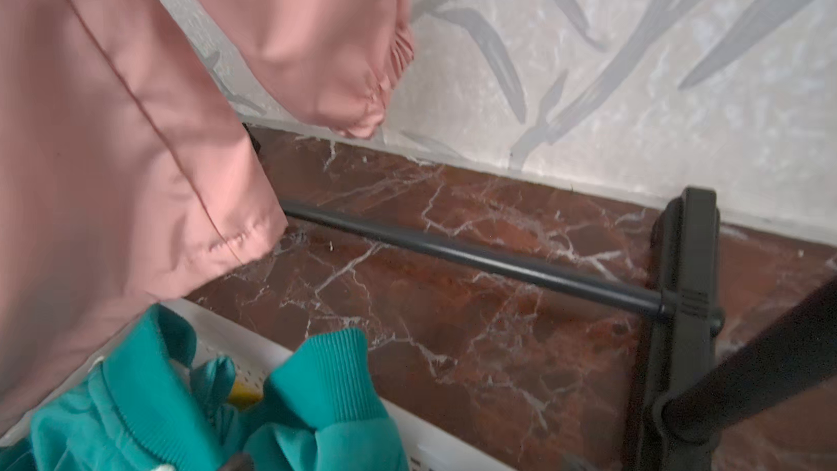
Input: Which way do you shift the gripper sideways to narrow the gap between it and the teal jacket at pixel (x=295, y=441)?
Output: Left
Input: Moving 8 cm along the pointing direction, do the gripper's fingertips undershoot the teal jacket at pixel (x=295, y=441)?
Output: No
